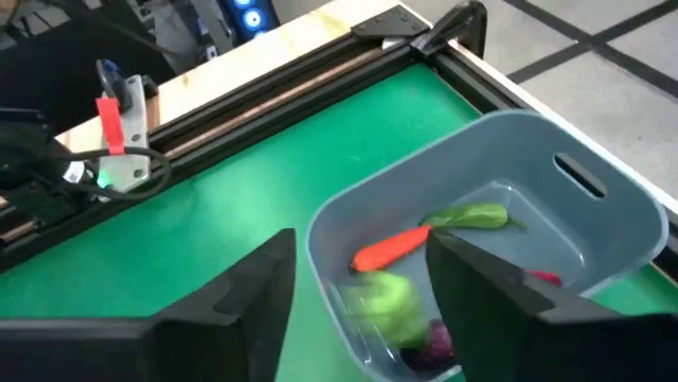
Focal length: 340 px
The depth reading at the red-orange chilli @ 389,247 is 222 mm.
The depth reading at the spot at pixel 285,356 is 212 mm.
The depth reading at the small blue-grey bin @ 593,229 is 187 mm.
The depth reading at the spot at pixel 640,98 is 1125 mm.
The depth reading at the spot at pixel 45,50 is 923 mm.
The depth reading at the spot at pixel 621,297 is 182 mm.
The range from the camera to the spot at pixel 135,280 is 270 mm.
